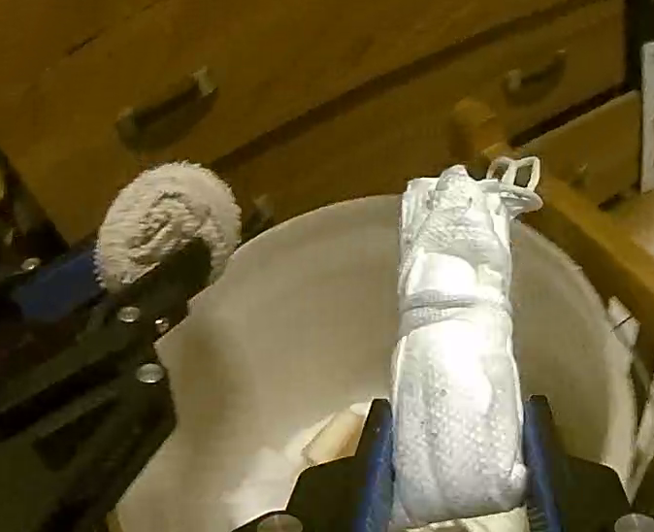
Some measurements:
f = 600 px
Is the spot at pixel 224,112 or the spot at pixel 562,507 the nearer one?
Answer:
the spot at pixel 562,507
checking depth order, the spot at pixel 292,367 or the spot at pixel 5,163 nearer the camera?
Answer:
the spot at pixel 292,367
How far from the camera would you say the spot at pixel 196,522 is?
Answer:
roughly 31 cm
